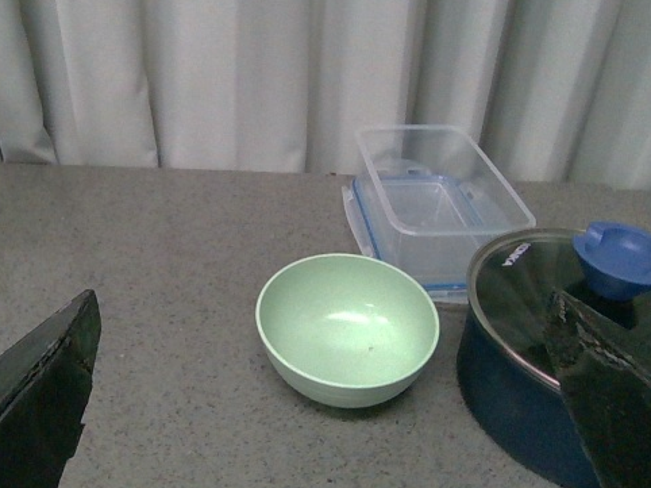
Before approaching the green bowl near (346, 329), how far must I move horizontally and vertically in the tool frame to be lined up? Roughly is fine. Right by 6cm, down by 26cm
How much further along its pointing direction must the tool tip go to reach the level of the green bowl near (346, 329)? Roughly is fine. 25cm
